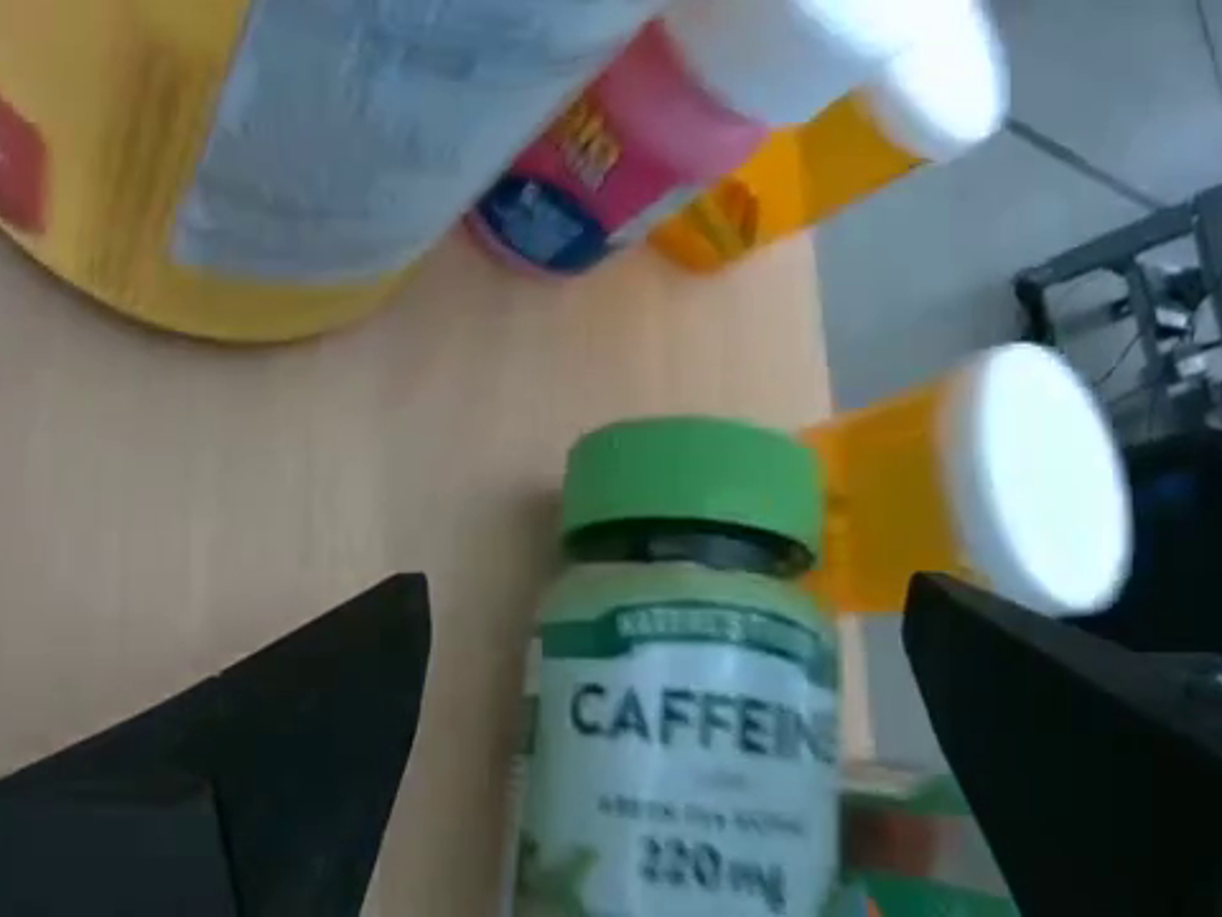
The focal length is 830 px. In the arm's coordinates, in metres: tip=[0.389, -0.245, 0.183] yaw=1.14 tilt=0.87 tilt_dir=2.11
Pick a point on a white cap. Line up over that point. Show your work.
White cap: pixel (1027, 441)
Going straight down, the gripper lands at: (647, 606)
Error right in the picture ~ 0.051 m
Error up in the picture ~ 0.026 m
Picture right, in the arm's axes = (cos(yaw), sin(yaw)) = (cos(1.14), sin(1.14)) = (0.418, 0.909)
Picture up, in the arm's axes = (-sin(yaw), cos(yaw)) = (-0.909, 0.418)
Move = error right * picture right + error up * picture up = 0.051 * (0.418, 0.909) + 0.026 * (-0.909, 0.418) = (-0.002, 0.057) m
New position = tip + move = (0.389, -0.245) + (-0.002, 0.057) = (0.387, -0.188) m
Distance to move = sqrt((-0.002)**2 + 0.057**2) = 0.057 m
Lined up to begin with (within 0.02 m)? 0.057 >= 0.02, so no
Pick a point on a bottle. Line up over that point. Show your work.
Bottle: pixel (681, 747)
Going straight down, the gripper lands at: (647, 606)
Error right in the picture ~ 0.001 m
Error up in the picture ~ -0.018 m
Picture right, in the arm's axes = (cos(yaw), sin(yaw)) = (cos(1.14), sin(1.14)) = (0.418, 0.909)
Picture up, in the arm's axes = (-sin(yaw), cos(yaw)) = (-0.909, 0.418)
Move = error right * picture right + error up * picture up = 0.001 * (0.418, 0.909) + (-0.018) * (-0.909, 0.418) = (0.017, -0.007) m
New position = tip + move = (0.389, -0.245) + (0.017, -0.007) = (0.406, -0.252) m
Distance to move = sqrt(0.017**2 + (-0.007)**2) = 0.018 m
Lined up to begin with (within 0.02 m)? 0.018 < 0.02, so yes
